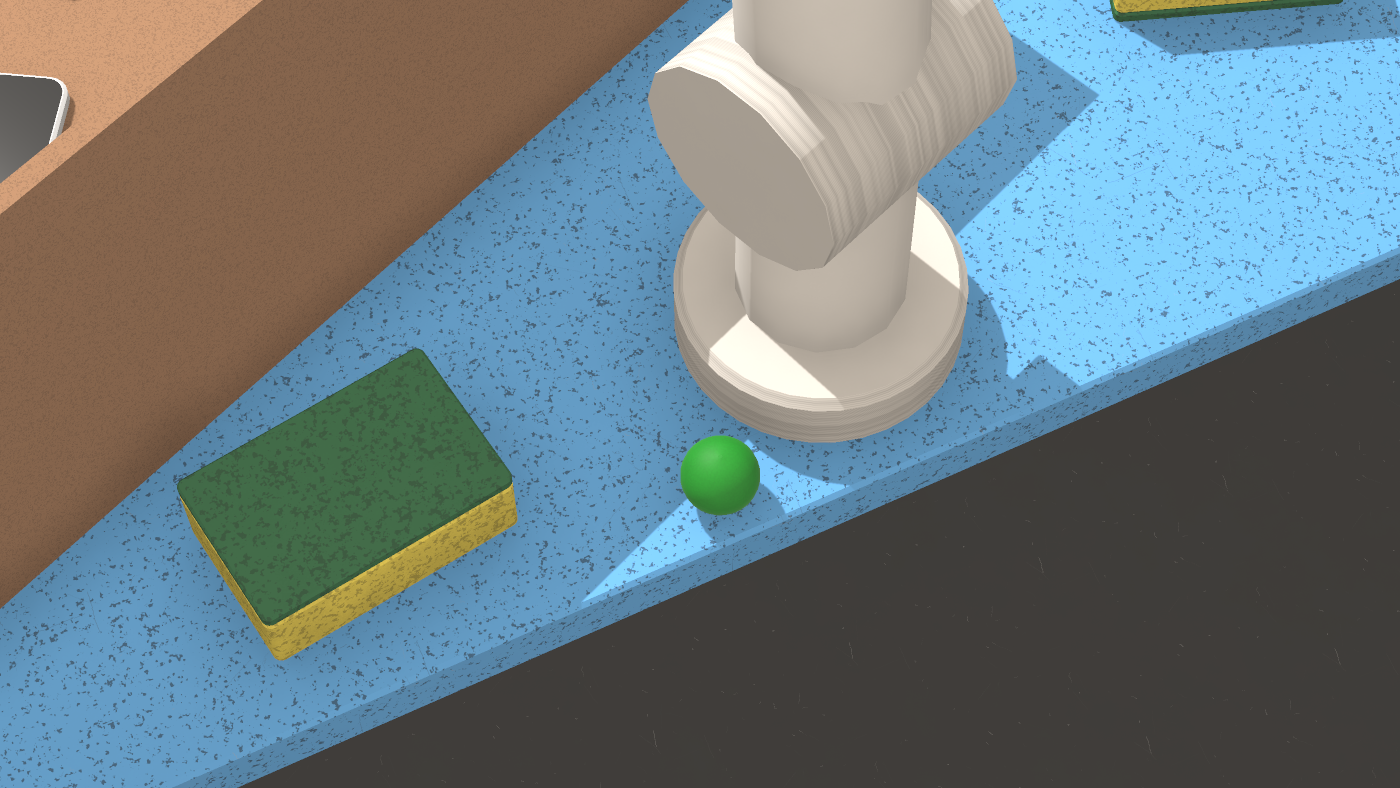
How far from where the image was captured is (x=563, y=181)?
4.037 feet

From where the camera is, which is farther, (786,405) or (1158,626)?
(1158,626)

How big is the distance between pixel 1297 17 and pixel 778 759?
95.2 cm

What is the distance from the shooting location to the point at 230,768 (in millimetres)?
1104

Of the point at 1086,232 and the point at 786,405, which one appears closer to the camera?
the point at 786,405

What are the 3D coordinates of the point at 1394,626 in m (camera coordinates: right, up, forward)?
(0.534, -0.179, 2.136)

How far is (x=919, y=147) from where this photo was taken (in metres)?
1.02

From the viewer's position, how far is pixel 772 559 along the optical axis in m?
2.17

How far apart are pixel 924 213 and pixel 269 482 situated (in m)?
0.30

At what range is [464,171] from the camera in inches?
47.67

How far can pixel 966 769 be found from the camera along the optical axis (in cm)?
208.0

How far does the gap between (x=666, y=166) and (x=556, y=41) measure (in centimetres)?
7.7

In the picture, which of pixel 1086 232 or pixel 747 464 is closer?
pixel 747 464

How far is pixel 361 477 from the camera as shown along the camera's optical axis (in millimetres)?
1113

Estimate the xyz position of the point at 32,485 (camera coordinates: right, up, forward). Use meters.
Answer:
(-0.262, -0.036, 1.090)

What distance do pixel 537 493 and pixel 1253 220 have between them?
0.34 metres

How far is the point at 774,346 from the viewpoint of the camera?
114.8cm
